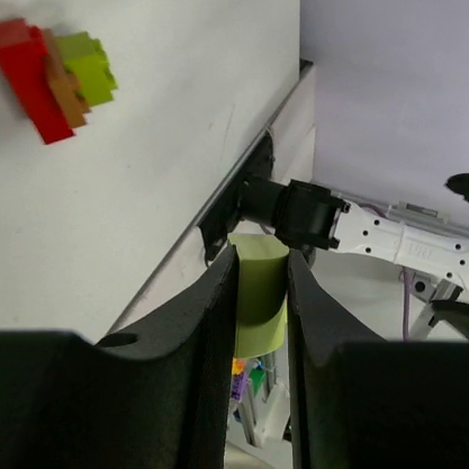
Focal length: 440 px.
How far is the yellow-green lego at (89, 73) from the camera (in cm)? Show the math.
Physical span ≈ 4.3 cm
Opposite edges: (76, 34), (99, 103)
Span in the image = √((99 - 76)² + (103 - 34)²) = 73 px
Depth = focal length × physical span / span in the image = 440 × 4.3 / 73 = 25.9 cm
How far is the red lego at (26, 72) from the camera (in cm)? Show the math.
Physical span ≈ 6.8 cm
Opposite edges: (9, 21), (50, 142)
Span in the image = √((50 - 9)² + (142 - 21)²) = 128 px
Depth = focal length × physical span / span in the image = 440 × 6.8 / 128 = 23.4 cm
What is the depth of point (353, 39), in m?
0.699
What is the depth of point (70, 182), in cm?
32.2
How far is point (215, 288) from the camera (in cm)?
10.4
